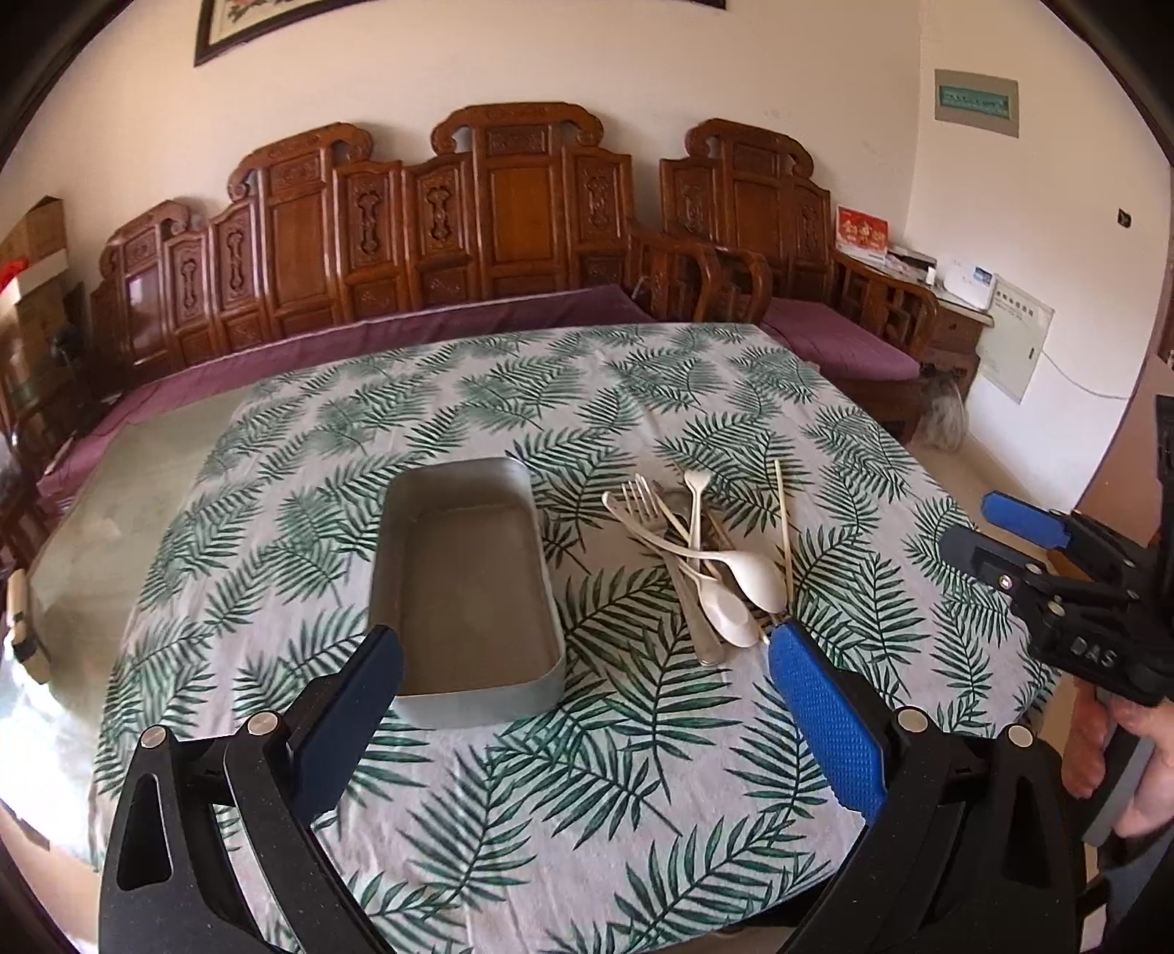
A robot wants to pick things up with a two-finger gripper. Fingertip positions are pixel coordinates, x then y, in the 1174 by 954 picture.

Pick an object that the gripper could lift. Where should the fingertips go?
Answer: [[475, 677], [539, 741]]

